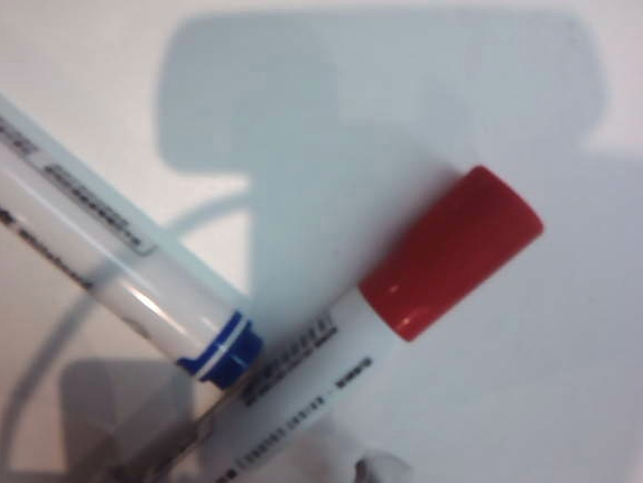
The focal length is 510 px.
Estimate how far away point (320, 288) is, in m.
0.106
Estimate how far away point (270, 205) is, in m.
0.103
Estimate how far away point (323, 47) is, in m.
0.095
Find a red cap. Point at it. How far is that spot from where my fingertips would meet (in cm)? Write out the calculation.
Where the fingertips would meet: pixel (243, 465), depth: about 9.6 cm
Red cap: pixel (482, 223), depth: about 8.9 cm
Ahead = object depth - fingertip depth = 8.9 - 9.6 = -0.7 cm
Right of the fingertips: about 4.2 cm
Down from the fingertips: about -4.5 cm
Straight-line distance = sqrt(ahead^2 + right^2 + down^2) = sqrt((-0.7)^2 + 4.2^2 + (-4.5)^2) = 6.2 cm
